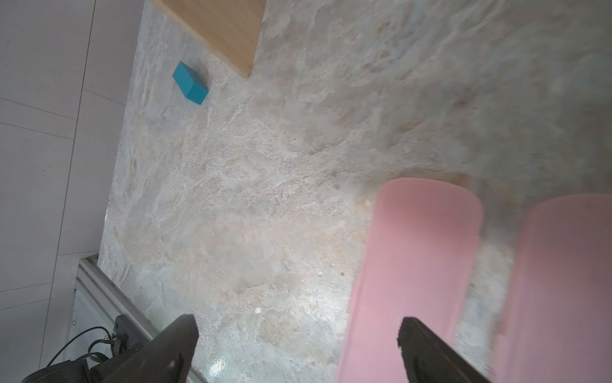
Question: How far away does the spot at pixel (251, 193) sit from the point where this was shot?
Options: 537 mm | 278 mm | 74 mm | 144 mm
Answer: 278 mm

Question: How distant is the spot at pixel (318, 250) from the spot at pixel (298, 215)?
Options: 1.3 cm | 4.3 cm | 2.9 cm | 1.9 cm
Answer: 4.3 cm

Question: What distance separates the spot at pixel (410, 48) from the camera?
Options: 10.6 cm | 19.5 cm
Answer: 19.5 cm

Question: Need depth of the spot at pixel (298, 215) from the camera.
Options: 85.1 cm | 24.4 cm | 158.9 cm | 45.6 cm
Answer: 24.4 cm

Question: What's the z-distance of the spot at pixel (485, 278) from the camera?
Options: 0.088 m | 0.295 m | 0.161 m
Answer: 0.161 m

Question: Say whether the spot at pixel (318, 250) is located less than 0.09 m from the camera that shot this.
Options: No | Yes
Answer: No

